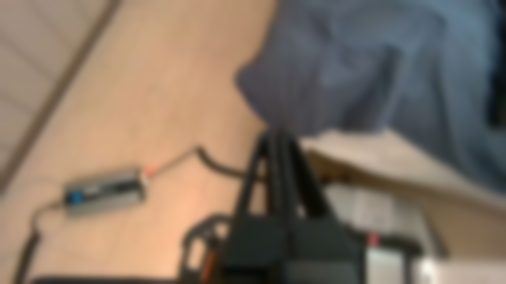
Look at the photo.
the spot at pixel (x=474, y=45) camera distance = 0.393 metres
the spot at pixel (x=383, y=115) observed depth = 0.401 metres
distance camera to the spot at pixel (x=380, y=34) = 0.375 metres
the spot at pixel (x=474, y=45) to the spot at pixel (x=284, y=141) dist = 0.454 metres
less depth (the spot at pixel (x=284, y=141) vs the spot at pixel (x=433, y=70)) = the spot at pixel (x=284, y=141)
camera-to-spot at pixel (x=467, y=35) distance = 0.393 metres
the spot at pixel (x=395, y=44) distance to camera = 0.378 metres
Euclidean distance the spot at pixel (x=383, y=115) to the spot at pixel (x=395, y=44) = 0.106 metres
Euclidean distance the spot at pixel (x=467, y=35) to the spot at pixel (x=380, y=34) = 0.144 metres
